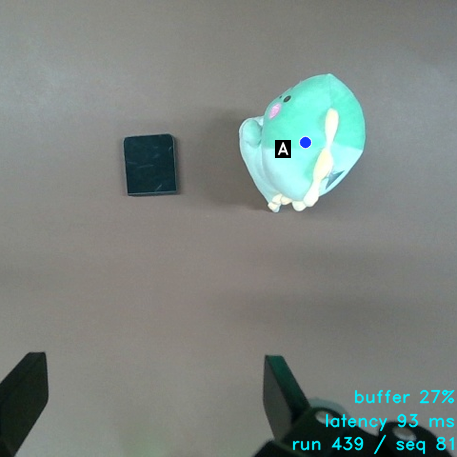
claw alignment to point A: 130 mm right / 121 mm up
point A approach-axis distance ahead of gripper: 204 mm
